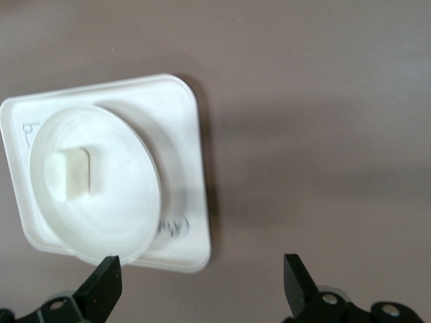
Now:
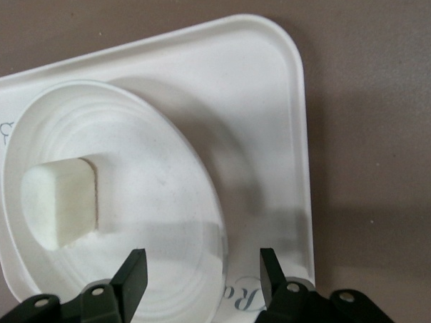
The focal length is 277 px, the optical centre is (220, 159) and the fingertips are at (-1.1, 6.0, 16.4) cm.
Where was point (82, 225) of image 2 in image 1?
[80, 187]
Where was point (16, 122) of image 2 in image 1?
[39, 125]
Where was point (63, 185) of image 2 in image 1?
[70, 163]
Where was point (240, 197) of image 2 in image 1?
[171, 171]
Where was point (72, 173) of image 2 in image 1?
[76, 157]
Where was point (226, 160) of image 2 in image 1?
[163, 150]
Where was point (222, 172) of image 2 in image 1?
[162, 157]
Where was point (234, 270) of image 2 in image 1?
[168, 211]
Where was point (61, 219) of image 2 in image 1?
[69, 183]
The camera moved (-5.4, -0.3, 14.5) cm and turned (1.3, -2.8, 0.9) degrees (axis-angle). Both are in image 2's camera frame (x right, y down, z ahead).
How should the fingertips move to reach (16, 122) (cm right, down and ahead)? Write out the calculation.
Match in image 1: (39, 125)
Lens distortion: small
Corrected for the turn = (39, 125) rotated by (-1.3, 2.8, -0.9) degrees = (58, 135)
Shift in x = 58 - 16 = 42 px
Pixels from centre = 58 - 220 = -162 px
Depth = (focal length · move right - pixels from centre · move ahead) / shift = (277 · (-5.4) - (-162) · 14.5) / 42 = (-1495.8 - (-2349)) / 42 = 853.2 / 42 = 20.3 cm
Right of the camera ≈ -15.2 cm
Down from the camera ≈ -2.7 cm
From the fingertips = (right, down, depth) - fingertips = (-15.2, -2.7, 20.3) - (-1.1, 6.0, 16.4) = (-14.1, -8.7, 3.9) cm
Between the fingers? no
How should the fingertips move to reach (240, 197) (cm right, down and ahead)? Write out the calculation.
Match in image 1: (171, 171)
Lens distortion: small
Corrected for the turn = (171, 171) rotated by (-1.3, 2.8, -0.9) degrees = (185, 178)
Shift in x = 185 - 240 = -55 px
Pixels from centre = 185 - 220 = -35 px
Depth = (focal length · move right - pixels from centre · move ahead) / shift = (277 · (-5.4) - (-35) · 14.5) / (-55) = (-1495.8 - (-507.5)) / (-55) = -988.3 / (-55) = 18.0 cm
Right of the camera = (x - centre x) · depth / focal length = (240 - 220) · 18.0 / 277 = 1.3 cm
Down from the camera = (y - centre y) · depth / focal length = (197 - 159) · 18.0 / 277 = 2.5 cm
From the fingertips = (right, down, depth) - fingertips = (1.3, 2.5, 18.0) - (-1.1, 6.0, 16.4) = (2.4, -3.5, 1.6) cm
Between the fingers? no
